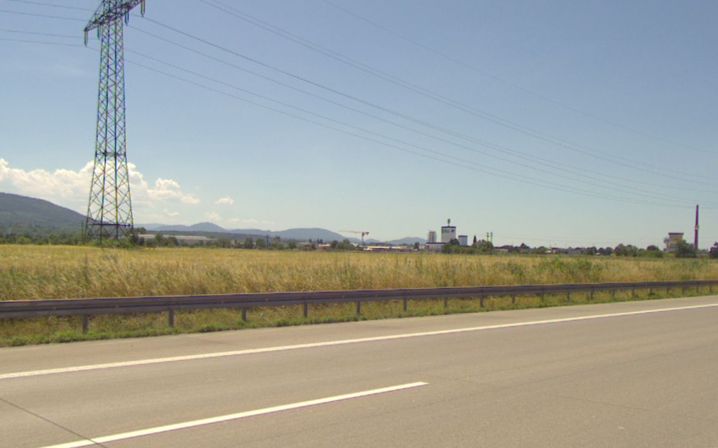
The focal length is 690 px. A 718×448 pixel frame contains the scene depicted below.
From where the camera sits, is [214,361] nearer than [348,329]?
Yes

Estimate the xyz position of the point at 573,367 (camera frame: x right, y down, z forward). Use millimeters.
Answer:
(2970, 1953, 9940)

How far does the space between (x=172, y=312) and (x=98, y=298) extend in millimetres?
1782

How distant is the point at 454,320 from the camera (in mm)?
17528

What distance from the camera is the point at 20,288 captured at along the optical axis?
1472 cm

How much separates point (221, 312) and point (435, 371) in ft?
31.6

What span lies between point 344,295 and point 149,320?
521 centimetres

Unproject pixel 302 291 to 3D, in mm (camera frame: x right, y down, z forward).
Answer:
(-1430, 1650, 17184)

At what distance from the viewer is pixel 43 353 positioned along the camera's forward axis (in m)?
10.3

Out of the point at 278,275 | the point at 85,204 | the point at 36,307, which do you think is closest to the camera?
the point at 36,307

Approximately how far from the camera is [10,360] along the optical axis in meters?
9.46

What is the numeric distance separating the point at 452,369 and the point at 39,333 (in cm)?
743

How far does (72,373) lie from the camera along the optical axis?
8.46 meters

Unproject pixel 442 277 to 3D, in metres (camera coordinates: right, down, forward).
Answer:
(3.11, 1.98, 26.50)

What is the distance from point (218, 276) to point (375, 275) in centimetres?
634

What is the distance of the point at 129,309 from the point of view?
1363cm

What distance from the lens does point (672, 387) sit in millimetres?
8536

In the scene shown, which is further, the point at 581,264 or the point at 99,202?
the point at 99,202

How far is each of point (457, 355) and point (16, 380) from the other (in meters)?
6.33

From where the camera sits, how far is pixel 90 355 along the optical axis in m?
10.2

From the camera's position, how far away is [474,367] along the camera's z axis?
984cm

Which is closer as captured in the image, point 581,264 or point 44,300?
point 44,300

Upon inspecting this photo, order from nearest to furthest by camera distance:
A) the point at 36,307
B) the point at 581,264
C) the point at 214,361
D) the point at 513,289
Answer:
the point at 214,361
the point at 36,307
the point at 513,289
the point at 581,264
